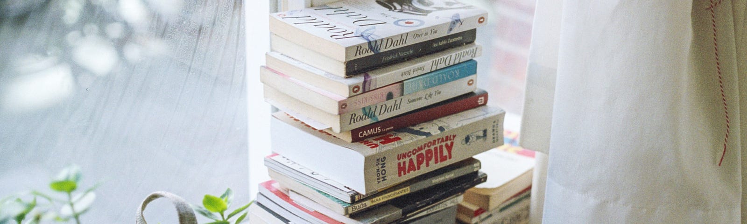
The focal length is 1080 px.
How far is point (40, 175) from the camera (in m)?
1.100
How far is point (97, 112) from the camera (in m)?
1.115
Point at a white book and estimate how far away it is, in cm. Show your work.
Pixel: (389, 149)
Opposite edges: (275, 151), (501, 137)
Size in the image = √((501 - 275)² + (151 - 137)²) = 226 px
Real size ≈ 23.0 cm
Depth = focal length × real size / size in the image = 1080 × 23.0 / 226 = 109.9 cm
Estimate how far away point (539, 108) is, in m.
1.190
